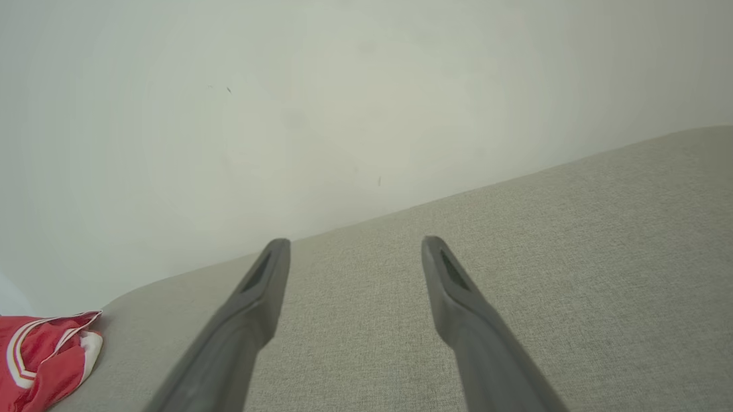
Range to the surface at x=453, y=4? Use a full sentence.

The picture puts the surface at x=453, y=4 at a depth of 19.6 inches.

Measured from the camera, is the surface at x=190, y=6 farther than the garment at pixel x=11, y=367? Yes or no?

Yes

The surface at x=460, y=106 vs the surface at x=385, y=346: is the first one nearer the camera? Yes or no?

No

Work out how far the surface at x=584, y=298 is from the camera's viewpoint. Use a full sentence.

From the viewpoint of this photo, the surface at x=584, y=298 is 8.7 inches away.

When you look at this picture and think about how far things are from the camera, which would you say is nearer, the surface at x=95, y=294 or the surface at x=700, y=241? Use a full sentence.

Measured from the camera, the closer of the surface at x=95, y=294 and the surface at x=700, y=241 is the surface at x=700, y=241.

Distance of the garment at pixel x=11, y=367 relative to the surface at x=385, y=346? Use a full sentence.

The 3D distance between the surface at x=385, y=346 and the garment at pixel x=11, y=367 comes to 19.2 inches.

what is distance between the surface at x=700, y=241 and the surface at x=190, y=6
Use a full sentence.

The distance from the surface at x=700, y=241 to the surface at x=190, y=6 is 28.0 inches.

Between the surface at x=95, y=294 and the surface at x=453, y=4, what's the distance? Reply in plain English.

Straight-line distance, the surface at x=95, y=294 to the surface at x=453, y=4: 43.0 inches.

